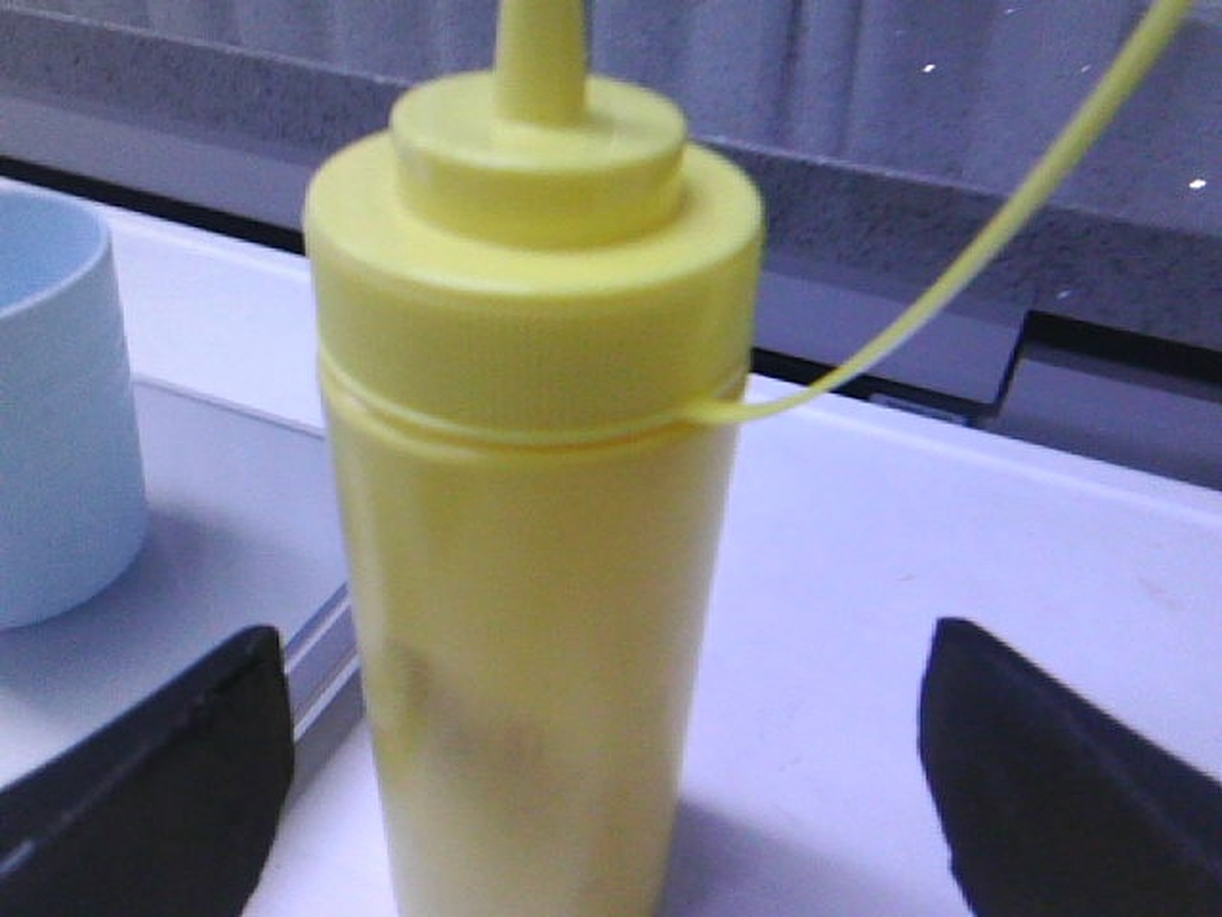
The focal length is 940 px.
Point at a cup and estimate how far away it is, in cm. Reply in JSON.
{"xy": [73, 511], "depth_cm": 21.4}
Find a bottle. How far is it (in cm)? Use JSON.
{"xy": [537, 262], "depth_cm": 11.1}
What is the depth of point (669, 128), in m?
0.120
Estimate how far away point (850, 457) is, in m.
0.362
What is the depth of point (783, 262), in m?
0.381
